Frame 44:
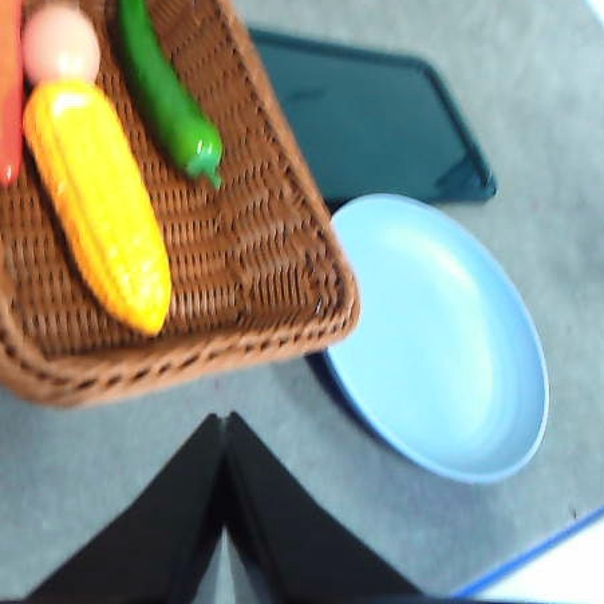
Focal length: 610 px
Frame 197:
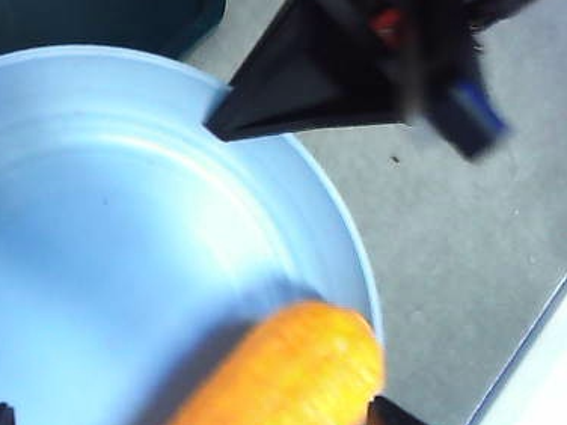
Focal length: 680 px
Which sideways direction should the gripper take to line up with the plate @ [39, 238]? left
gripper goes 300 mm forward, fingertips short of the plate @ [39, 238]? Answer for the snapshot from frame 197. No.
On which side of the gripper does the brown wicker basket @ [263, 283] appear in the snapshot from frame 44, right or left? right
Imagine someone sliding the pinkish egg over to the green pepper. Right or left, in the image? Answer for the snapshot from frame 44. right
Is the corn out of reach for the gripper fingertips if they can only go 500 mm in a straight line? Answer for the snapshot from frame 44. No.
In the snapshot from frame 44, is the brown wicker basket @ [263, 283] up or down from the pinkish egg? down
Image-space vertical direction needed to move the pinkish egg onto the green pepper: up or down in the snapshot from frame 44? down
